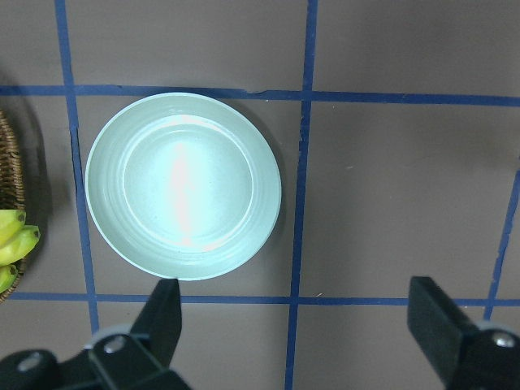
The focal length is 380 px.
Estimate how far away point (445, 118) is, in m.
0.397
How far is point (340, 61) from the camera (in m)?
0.379
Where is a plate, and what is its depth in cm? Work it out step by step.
Position in the image: (183, 186)
Edge pixels: (85, 186), (280, 186)
Apparent size = 280 - 85 = 195 px
Actual size ≈ 19.9 cm
Distance = focal length * actual size / apparent size = 380 * 19.9 / 195 = 38.8 cm
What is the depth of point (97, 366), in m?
0.092
